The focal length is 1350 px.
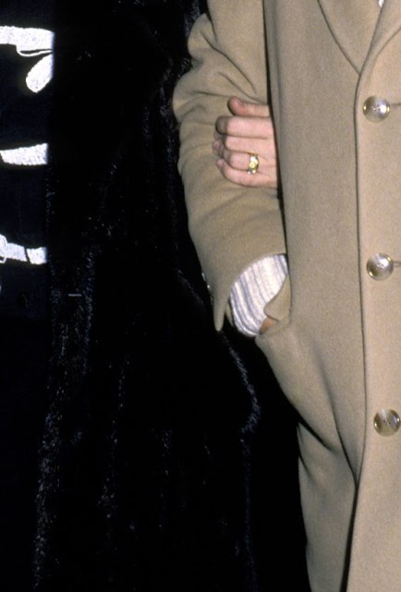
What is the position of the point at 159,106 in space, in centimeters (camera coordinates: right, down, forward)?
(-6, -29, 208)

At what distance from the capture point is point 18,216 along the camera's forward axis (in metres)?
2.10

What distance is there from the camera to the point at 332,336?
5.65 ft

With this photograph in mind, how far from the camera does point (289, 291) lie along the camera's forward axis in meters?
1.81

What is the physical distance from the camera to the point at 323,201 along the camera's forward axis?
5.64ft

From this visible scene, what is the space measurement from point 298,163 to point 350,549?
498mm

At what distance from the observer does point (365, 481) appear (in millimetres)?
1661

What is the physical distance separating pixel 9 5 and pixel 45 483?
2.50 feet

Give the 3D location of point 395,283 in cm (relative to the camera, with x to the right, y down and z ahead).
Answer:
(24, -1, 162)

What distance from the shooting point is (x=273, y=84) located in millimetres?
1855

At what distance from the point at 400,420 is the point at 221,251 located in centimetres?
37

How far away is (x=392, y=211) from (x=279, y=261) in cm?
27

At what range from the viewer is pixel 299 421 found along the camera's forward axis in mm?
1906

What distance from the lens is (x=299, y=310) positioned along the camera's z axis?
1775mm

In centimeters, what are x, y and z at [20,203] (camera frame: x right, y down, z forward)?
(-28, -14, 209)

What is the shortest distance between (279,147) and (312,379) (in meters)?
0.32

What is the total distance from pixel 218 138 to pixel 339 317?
0.38 metres

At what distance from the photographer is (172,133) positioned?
82.3 inches
